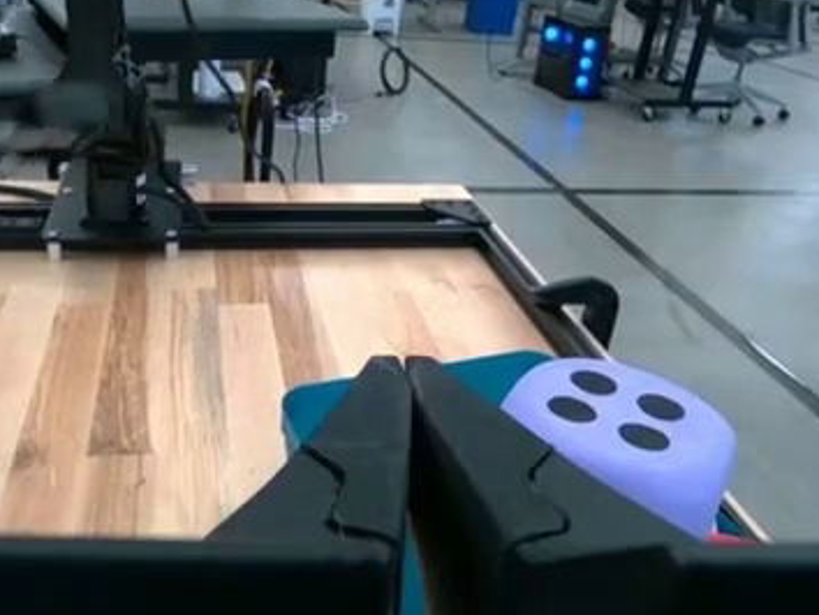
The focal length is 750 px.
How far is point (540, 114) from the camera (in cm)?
449.8
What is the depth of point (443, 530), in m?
0.079
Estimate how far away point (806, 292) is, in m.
2.656
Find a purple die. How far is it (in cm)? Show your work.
Location: (637, 428)
Endpoints: (530, 370), (724, 482)
Span in the image = sqrt((724 - 530)^2 + (482 - 370)^2) = 224 px
True span: about 7.8 cm
Depth = focal length * true span / span in the image = 750 * 7.8 / 224 = 26.1 cm
